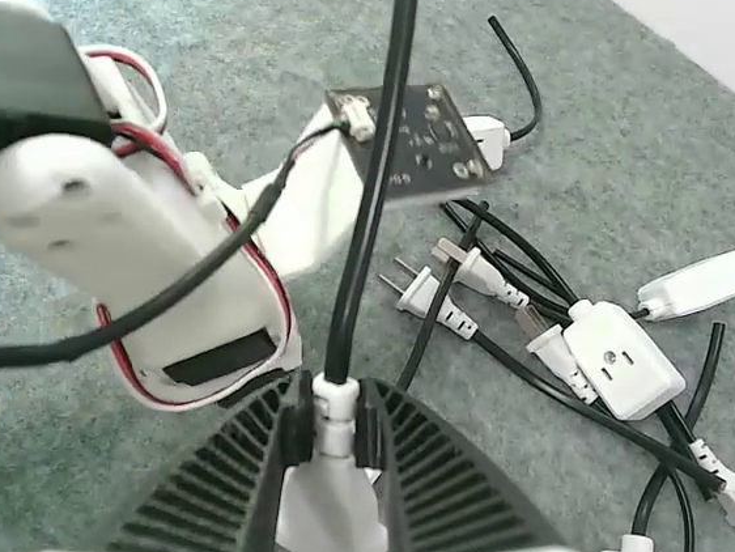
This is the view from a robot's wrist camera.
depth from camera for the spot at pixel 416,369 Answer: Approximately 0.317 meters.
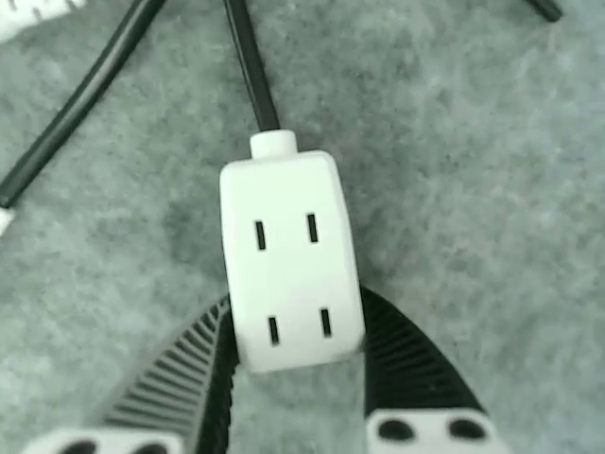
depth from camera for the spot at pixel 512,217 Answer: Approximately 0.131 meters.
